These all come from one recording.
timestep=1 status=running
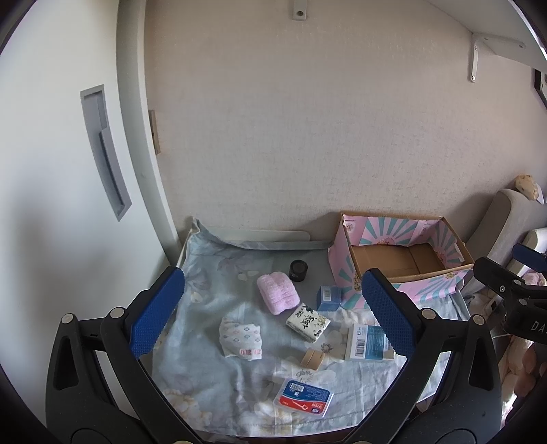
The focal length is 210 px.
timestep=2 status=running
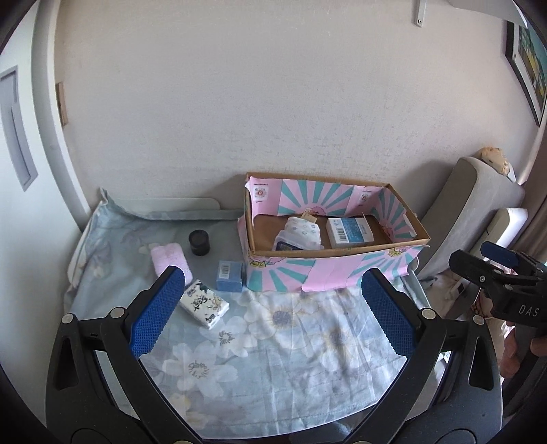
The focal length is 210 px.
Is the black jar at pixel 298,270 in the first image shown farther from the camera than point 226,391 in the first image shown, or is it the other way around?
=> My answer is the black jar at pixel 298,270 in the first image shown.
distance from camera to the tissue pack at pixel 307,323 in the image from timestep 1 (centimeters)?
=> 34.9 cm, roughly.
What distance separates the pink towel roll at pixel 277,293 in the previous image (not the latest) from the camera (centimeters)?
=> Somewhere near 37.7 cm.
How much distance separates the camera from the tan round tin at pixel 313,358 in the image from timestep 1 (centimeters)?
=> The tan round tin at pixel 313,358 in the image from timestep 1 sits about 29.9 cm away.
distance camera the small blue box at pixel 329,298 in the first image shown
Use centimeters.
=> Roughly 37.3 cm.
